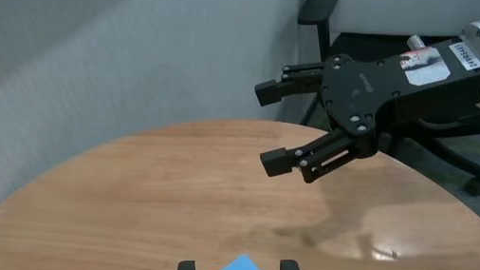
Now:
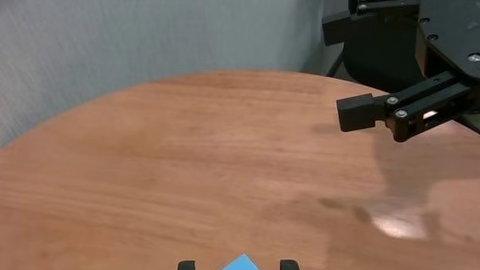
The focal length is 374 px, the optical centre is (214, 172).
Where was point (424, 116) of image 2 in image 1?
[322, 163]
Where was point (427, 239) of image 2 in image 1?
[360, 257]
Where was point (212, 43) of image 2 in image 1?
[191, 91]
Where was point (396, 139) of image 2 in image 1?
[305, 181]
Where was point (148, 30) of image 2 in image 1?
[130, 87]
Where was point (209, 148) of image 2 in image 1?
[181, 191]
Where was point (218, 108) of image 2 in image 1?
[190, 155]
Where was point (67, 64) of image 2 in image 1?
[59, 123]
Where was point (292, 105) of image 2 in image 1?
[252, 148]
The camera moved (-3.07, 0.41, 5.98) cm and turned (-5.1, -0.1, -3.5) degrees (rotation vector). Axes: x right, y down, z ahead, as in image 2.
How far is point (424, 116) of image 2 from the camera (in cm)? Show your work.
Match in image 1: (322, 163)
Lens distortion: small
Without the rotation = (322, 163) rotated by (5.1, 0.1, 3.5) degrees = (325, 136)
Shift in x = 325 - 424 = -99 px
Pixels from centre = 325 - 214 = 111 px
Depth = (focal length · move right - pixels from centre · move ahead) / shift = (374 · (-3.07) - 111 · 5.98) / (-99) = (-1148.18 - 663.78) / (-99) = -1811.96 / (-99) = 18.3 cm
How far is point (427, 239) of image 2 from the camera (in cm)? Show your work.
Match in image 1: (360, 257)
Lens distortion: small
Without the rotation = (360, 257) rotated by (5.1, 0.1, 3.5) degrees = (354, 231)
Shift in x = 354 - 427 = -73 px
Pixels from centre = 354 - 214 = 140 px
Depth = (focal length · move right - pixels from centre · move ahead) / shift = (374 · (-3.07) - 140 · 5.98) / (-73) = (-1148.18 - 837.2) / (-73) = -1985.38 / (-73) = 27.2 cm
